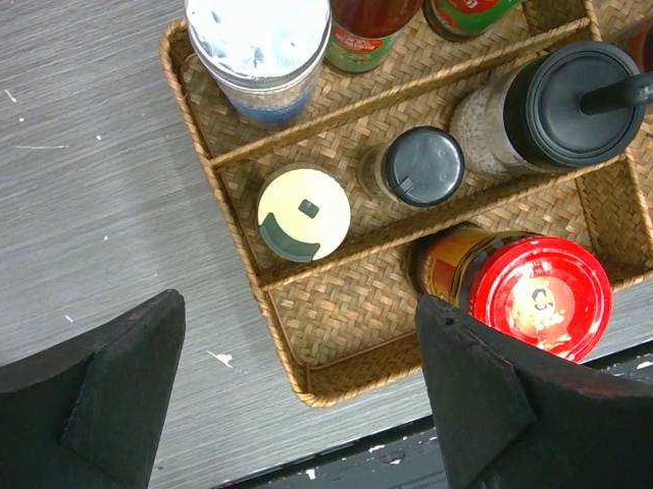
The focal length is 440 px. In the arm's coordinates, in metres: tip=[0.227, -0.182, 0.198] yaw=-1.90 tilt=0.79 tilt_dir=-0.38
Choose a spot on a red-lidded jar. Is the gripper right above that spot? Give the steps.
Red-lidded jar: at (523, 279)
Going straight down, the gripper lands at: (289, 250)
Offset right in the image ≈ 0.105 m
Offset up in the image ≈ 0.000 m
Image right, in the arm's axes = (cos(yaw), sin(yaw)) = (cos(-1.90), sin(-1.90)) = (-0.323, -0.946)
Image up, in the arm's axes = (-sin(yaw), cos(yaw)) = (0.946, -0.323)
Move = offset right · image right + offset up · image up = 0.105 · (-0.323, -0.946) + 0.000 · (0.946, -0.323) = (-0.034, -0.099) m
Goal = tip + move = (0.227, -0.182) + (-0.034, -0.099) = (0.193, -0.281) m
Length of the move = √((-0.034)² + (-0.099)²) = 0.105 m
Lined up (within 0.02 m)? 0.105 ≥ 0.02, so no
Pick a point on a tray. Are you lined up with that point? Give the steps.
Tray: at (337, 301)
Going straight down, the gripper lands at: (289, 250)
Offset right in the image ≈ 0.037 m
Offset up in the image ≈ -0.039 m
Image right, in the arm's axes = (cos(yaw), sin(yaw)) = (cos(-1.90), sin(-1.90)) = (-0.323, -0.946)
Image up, in the arm's axes = (-sin(yaw), cos(yaw)) = (0.946, -0.323)
Move = offset right · image right + offset up · image up = 0.037 · (-0.323, -0.946) + (-0.039) · (0.946, -0.323) = (-0.049, -0.022) m
Goal = tip + move = (0.227, -0.182) + (-0.049, -0.022) = (0.178, -0.204) m
Length of the move = √((-0.049)² + (-0.022)²) = 0.054 m
Lined up (within 0.02 m)? 0.054 ≥ 0.02, so no
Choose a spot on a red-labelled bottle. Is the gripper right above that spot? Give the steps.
Red-labelled bottle: at (370, 20)
Going straight down, the gripper lands at: (289, 250)
Offset right in the image ≈ 0.039 m
Offset up in the image ≈ 0.125 m
Image right, in the arm's axes = (cos(yaw), sin(yaw)) = (cos(-1.90), sin(-1.90)) = (-0.323, -0.946)
Image up, in the arm's axes = (-sin(yaw), cos(yaw)) = (0.946, -0.323)
Move = offset right · image right + offset up · image up = 0.039 · (-0.323, -0.946) + 0.125 · (0.946, -0.323) = (0.106, -0.077) m
Goal = tip + move = (0.227, -0.182) + (0.106, -0.077) = (0.333, -0.259) m
Length of the move = √(0.106² + (-0.077)²) = 0.131 m
Lined up (within 0.02 m)? 0.131 ≥ 0.02, so no
